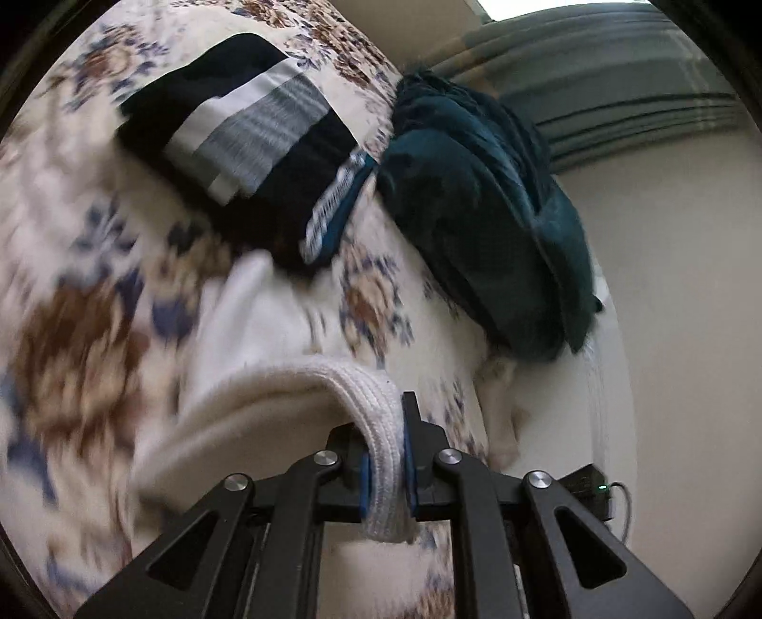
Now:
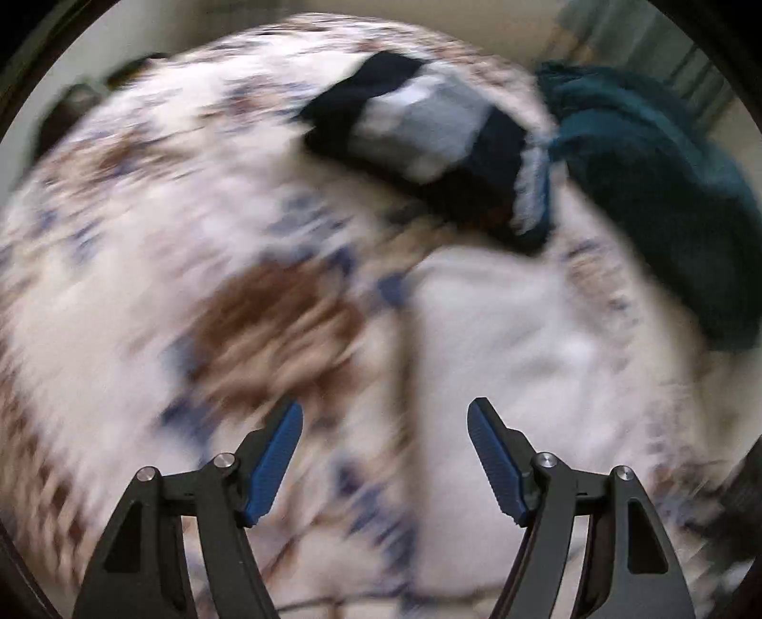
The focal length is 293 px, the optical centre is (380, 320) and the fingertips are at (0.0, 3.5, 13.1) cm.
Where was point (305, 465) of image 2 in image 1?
[114, 490]
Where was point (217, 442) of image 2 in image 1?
[51, 475]
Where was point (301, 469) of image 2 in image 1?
[113, 493]
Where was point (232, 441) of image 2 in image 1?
[61, 474]
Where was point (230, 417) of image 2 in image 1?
[52, 451]
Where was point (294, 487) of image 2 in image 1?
[114, 508]
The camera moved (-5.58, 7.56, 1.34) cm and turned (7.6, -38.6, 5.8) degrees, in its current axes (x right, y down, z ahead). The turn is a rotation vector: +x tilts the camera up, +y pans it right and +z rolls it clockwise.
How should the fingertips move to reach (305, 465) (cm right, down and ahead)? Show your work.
Same point in image 1: (114, 490)
Lens distortion: too large to triangulate
Depth by eye ≈ 19.6 cm
Right of the camera ≈ -5.6 cm
Down from the camera ≈ 10.9 cm
Offset = (right, down, depth) - fingertips = (-5.6, 10.9, 19.6) - (0.0, 3.5, 13.1) = (-5.6, 7.4, 6.5) cm
Would closing now pinch that exact spot? no
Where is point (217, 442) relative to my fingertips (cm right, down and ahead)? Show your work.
Same point in image 1: (51, 475)
Lens distortion: too large to triangulate
Depth by eye ≈ 18.4 cm
Right of the camera ≈ -12.4 cm
Down from the camera ≈ 9.2 cm
Offset = (right, down, depth) - fingertips = (-12.4, 9.2, 18.4) - (0.0, 3.5, 13.1) = (-12.4, 5.7, 5.3) cm
Would closing now pinch that exact spot? no
